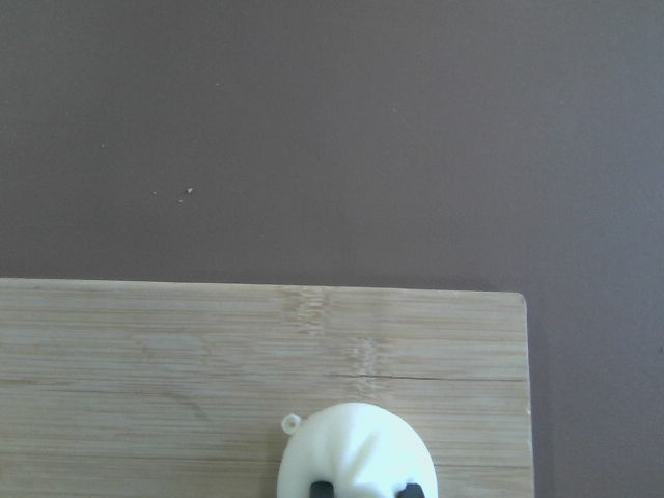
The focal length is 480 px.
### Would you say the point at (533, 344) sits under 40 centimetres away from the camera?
yes

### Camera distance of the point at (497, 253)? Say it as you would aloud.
twenty-one centimetres

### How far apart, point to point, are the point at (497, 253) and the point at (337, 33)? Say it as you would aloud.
thirteen centimetres

